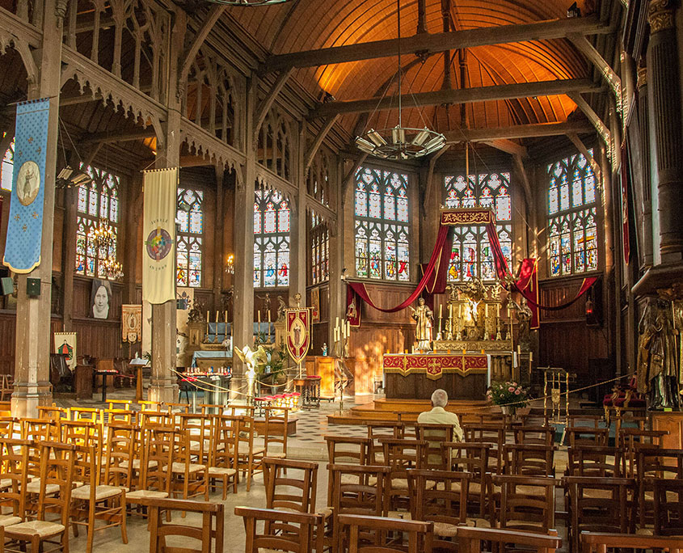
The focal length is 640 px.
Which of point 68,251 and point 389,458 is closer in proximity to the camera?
point 389,458

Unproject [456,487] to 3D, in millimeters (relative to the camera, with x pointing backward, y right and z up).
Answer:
(-6211, 1116, -2047)

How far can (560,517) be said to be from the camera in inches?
244

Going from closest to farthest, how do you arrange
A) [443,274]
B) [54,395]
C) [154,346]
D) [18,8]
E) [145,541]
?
[145,541], [18,8], [154,346], [54,395], [443,274]

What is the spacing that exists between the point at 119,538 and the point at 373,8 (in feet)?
55.5

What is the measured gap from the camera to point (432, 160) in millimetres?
25438

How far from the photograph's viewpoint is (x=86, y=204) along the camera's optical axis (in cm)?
2220

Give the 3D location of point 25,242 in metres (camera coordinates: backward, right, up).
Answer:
(-9.91, -4.90, 0.52)

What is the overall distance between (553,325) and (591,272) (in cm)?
238

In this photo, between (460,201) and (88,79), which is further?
(460,201)

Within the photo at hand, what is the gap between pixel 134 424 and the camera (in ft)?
24.7

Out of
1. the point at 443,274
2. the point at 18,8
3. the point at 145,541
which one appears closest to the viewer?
the point at 145,541

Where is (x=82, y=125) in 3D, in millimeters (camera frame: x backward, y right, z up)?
(-20516, -8304, 4840)

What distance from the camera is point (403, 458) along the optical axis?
5777mm

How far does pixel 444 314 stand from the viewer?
83.0 ft

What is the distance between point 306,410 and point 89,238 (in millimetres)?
10348

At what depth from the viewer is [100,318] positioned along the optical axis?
22.1 meters

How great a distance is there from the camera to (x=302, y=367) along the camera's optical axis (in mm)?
21969

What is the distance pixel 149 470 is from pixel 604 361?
14941mm

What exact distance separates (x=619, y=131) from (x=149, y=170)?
11919 mm

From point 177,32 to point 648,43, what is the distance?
943 centimetres

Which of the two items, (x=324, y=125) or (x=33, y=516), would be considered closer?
(x=33, y=516)

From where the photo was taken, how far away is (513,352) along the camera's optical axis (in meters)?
17.1
